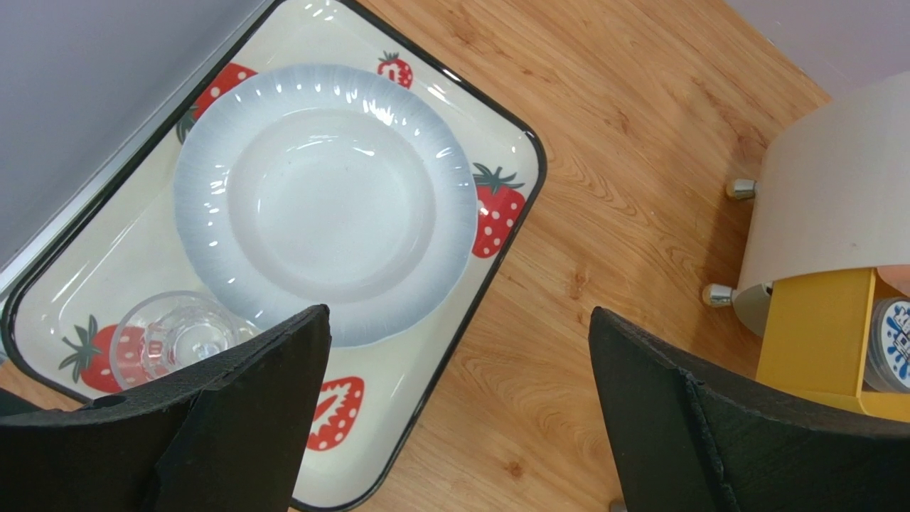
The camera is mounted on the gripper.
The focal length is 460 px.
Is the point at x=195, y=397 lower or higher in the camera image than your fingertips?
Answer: lower
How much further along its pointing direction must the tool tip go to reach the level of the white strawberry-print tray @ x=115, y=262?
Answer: approx. 116 mm
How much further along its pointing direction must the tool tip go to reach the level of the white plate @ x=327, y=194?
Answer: approx. 185 mm
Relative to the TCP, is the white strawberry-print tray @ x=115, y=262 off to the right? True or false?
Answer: false
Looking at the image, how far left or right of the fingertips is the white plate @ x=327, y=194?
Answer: left by 104 mm
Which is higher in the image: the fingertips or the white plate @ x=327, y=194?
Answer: the white plate @ x=327, y=194
